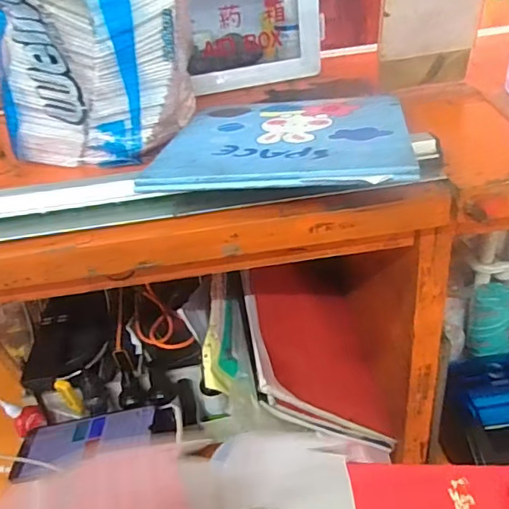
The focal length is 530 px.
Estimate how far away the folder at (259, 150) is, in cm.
43.0
